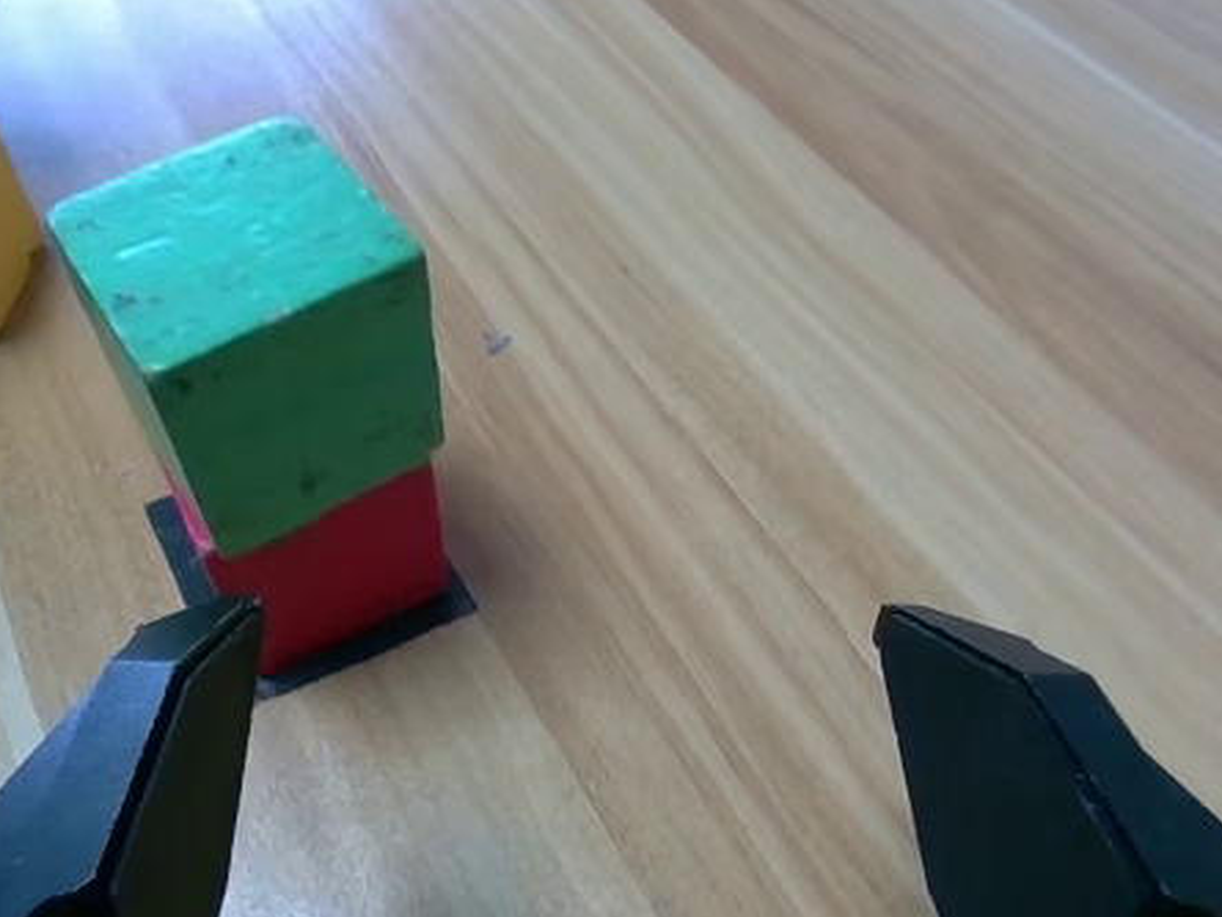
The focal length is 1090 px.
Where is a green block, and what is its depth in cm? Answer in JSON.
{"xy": [254, 290], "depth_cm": 13.9}
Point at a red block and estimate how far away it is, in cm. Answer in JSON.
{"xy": [370, 560], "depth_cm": 18.7}
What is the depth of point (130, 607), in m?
0.21
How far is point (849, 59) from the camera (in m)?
0.30
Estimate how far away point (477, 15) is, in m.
0.32
